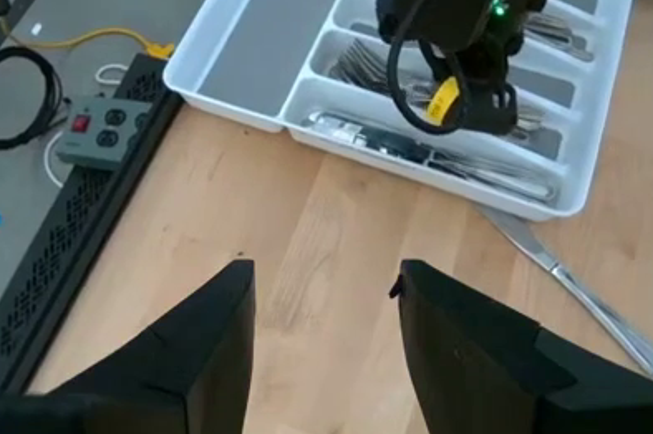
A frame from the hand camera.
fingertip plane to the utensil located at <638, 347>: 26 cm
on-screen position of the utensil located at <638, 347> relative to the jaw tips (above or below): below
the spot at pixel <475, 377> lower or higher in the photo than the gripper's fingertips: lower
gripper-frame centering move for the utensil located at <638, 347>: right by 27 cm, then down by 20 cm
